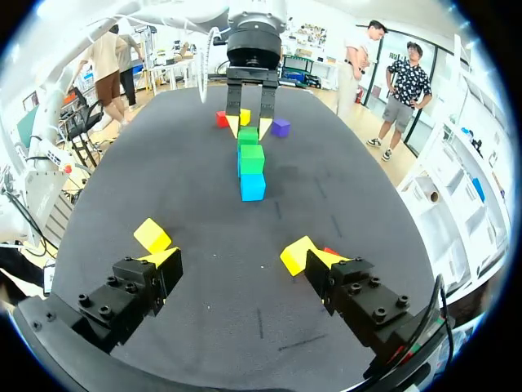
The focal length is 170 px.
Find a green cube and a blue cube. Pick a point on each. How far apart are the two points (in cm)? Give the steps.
Green cube: pixel (253, 155), depth ≈ 22.0 cm
Blue cube: pixel (253, 183), depth ≈ 22.8 cm
Gap across the image ≈ 3.6 cm
Depth gap = 22.8 - 22.0 = 0.8 cm
Total distance = sqrt(gap across the image^2 + depth gap^2) = sqrt(3.6^2 + 0.8^2) = 3.7 cm
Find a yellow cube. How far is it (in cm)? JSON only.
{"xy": [149, 234], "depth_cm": 16.7}
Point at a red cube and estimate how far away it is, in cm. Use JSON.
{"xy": [220, 120], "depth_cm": 36.6}
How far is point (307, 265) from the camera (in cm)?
10.2
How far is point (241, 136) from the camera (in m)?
0.246
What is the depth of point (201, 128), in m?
0.376
